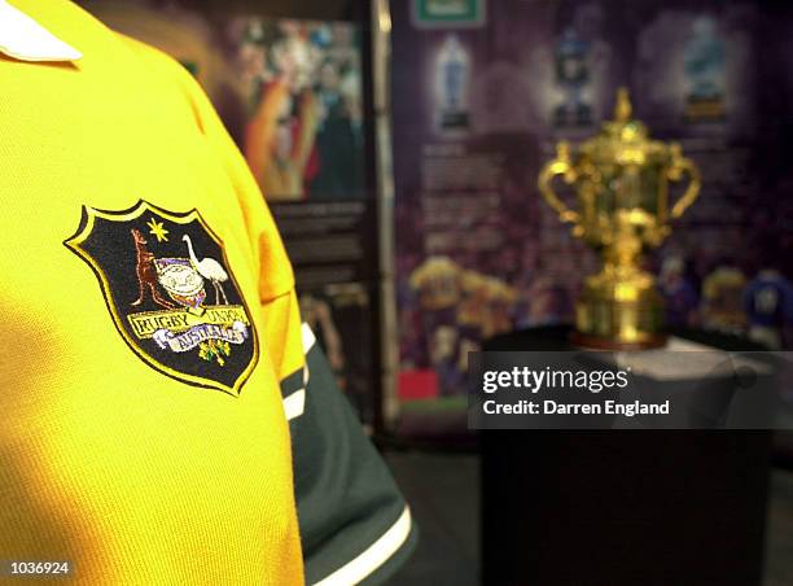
> Say which is more distant from the camera: the surface at column 188, row 178 or the gold trophy.
A. the gold trophy
B. the surface at column 188, row 178
A
> Say which is more distant from the camera: the trophy handle at column 548, row 178 or the surface at column 232, row 271.
A. the surface at column 232, row 271
B. the trophy handle at column 548, row 178
B
> Say which is more distant from the camera: the surface at column 730, row 9 or the trophy base at column 616, row 342.
A. the trophy base at column 616, row 342
B. the surface at column 730, row 9
B
> How much distance lies between the trophy base at column 616, row 342 and the trophy handle at column 548, row 178, point to point?
A. 0.36 m
B. 0.23 m
A
> How far into the scene is the surface at column 38, row 340, counting from the camera?
A. 1.84 m
B. 0.97 m
B
> Determine the distance from the gold trophy at column 620, row 226 to the surface at column 38, row 340.
A. 1.09 m
B. 0.45 m
C. 0.70 m
D. 1.71 m
A
